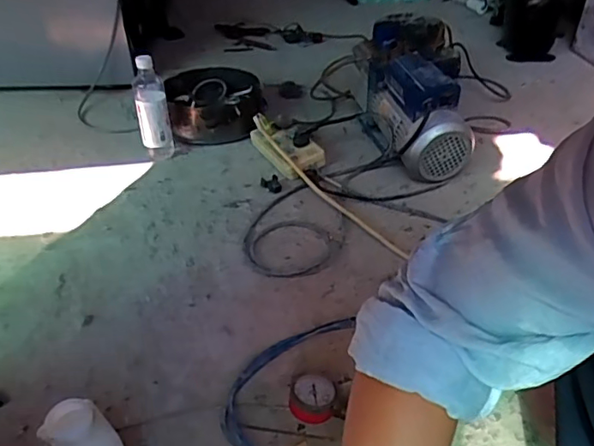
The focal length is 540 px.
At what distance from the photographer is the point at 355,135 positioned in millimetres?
1290

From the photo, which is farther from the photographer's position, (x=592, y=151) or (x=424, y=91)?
(x=424, y=91)

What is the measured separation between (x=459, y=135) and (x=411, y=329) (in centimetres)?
76.1

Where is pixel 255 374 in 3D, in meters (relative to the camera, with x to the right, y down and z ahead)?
(-0.056, 0.207, 0.741)

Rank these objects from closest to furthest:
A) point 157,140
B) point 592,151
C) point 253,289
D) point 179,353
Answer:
point 592,151, point 179,353, point 253,289, point 157,140

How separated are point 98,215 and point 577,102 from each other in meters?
1.174

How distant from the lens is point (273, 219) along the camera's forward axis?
40.55 inches

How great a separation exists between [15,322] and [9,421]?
0.569 feet

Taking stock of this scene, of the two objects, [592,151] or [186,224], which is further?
[186,224]

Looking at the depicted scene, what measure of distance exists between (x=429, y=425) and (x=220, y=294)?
1.847ft

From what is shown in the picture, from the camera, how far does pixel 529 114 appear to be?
1.307 metres

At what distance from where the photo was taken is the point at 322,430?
2.226 feet

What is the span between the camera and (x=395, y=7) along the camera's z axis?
207.7 centimetres

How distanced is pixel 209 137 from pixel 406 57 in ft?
1.507

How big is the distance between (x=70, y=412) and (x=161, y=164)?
70.1 cm

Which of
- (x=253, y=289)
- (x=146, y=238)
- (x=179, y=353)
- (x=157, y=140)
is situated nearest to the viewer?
(x=179, y=353)

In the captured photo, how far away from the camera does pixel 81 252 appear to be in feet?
3.150

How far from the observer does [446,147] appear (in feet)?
3.417

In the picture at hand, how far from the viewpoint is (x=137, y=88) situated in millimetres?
1090

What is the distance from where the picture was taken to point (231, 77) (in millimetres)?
1337

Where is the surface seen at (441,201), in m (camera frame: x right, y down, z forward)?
(0.286, -0.043, 1.058)

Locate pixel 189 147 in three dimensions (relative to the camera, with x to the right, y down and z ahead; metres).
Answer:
(-0.242, -0.168, 1.222)

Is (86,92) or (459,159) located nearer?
(459,159)
